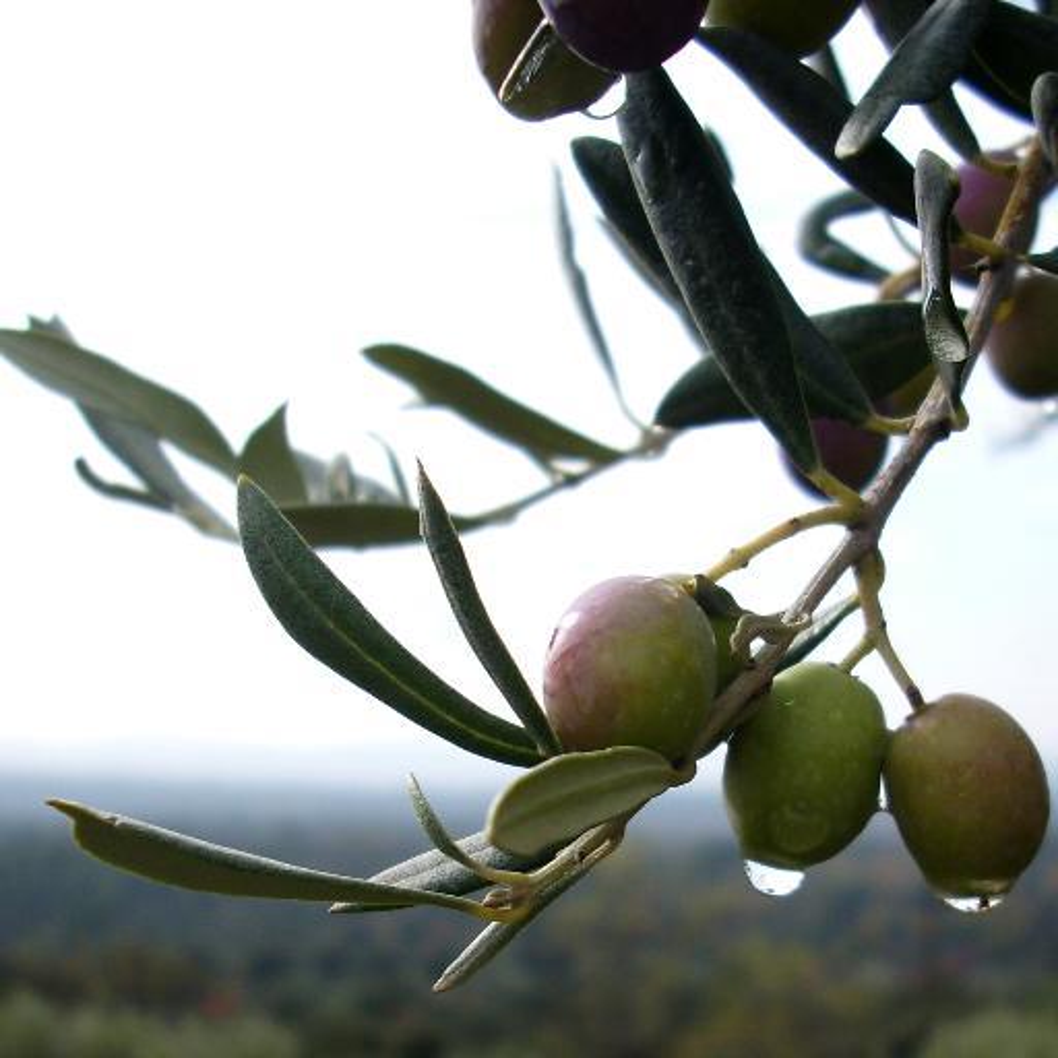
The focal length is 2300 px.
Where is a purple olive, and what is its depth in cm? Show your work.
Pixel: (968, 796)
Edge pixels: (945, 695), (988, 897)
Apparent size = √((988 − 945)² + (897 − 695)²) = 207 px
Physical size ≈ 2.3 cm
Distance from the camera = focal length × physical size ÷ apparent size = 2300 × 2.3 ÷ 207 = 25.6 cm
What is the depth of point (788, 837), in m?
0.26
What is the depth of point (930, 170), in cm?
24.8
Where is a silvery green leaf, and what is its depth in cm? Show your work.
Pixel: (360, 637)
Edge pixels: (238, 505), (532, 763)
Apparent size = √((532 − 238)² + (763 − 505)²) = 391 px
Physical size ≈ 4.2 cm
Distance from the camera = focal length × physical size ÷ apparent size = 2300 × 4.2 ÷ 391 = 24.7 cm
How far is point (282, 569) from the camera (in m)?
0.24
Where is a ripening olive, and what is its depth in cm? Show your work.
Pixel: (804, 767)
Edge pixels: (769, 864), (842, 670)
Apparent size = √((842 − 769)² + (864 − 670)²) = 207 px
Physical size ≈ 2.3 cm
Distance from the camera = focal length × physical size ÷ apparent size = 2300 × 2.3 ÷ 207 = 25.6 cm
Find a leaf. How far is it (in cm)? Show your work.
Pixel: (226, 866)
Edge pixels: (52, 804), (465, 908)
Apparent size = √((465 − 52)² + (908 − 804)²) = 426 px
Physical size ≈ 4.1 cm
Distance from the camera = focal length × physical size ÷ apparent size = 2300 × 4.1 ÷ 426 = 22.1 cm
